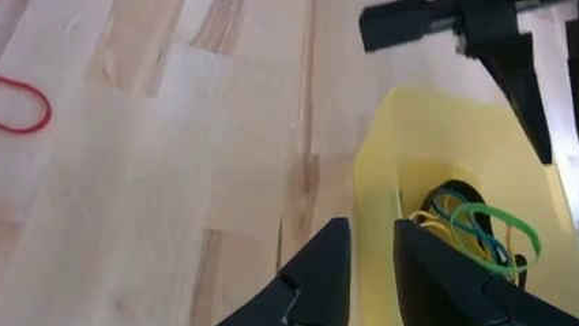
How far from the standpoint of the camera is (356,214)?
292 mm

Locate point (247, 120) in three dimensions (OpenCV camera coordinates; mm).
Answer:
(-27, -28, 302)

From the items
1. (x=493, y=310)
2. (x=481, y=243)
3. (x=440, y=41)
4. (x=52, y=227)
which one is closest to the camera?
(x=493, y=310)

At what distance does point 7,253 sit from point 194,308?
0.093 metres

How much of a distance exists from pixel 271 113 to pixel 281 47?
63 mm

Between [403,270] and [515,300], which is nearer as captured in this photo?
[515,300]

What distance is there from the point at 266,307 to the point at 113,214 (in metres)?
0.209

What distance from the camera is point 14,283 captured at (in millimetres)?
224

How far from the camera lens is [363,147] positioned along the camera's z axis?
298 millimetres

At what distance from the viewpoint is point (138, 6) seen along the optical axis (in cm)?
32.1

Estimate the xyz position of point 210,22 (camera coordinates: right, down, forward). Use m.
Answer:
(-0.056, -0.102, 0.333)

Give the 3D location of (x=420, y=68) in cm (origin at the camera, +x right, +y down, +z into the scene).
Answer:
(11.4, -8.2, 37.6)

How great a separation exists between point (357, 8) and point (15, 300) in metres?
0.321

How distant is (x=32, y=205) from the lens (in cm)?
24.3

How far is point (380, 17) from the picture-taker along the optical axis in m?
0.196

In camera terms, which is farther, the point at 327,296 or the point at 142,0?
the point at 142,0

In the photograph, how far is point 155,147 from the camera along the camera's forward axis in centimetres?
27.6

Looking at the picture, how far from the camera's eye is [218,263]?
0.833 feet

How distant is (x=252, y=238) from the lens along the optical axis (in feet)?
0.872

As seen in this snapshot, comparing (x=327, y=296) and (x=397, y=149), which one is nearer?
(x=327, y=296)

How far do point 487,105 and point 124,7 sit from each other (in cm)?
25.4

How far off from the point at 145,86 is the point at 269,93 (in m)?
0.081

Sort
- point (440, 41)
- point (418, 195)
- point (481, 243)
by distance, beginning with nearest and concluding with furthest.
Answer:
point (481, 243), point (418, 195), point (440, 41)
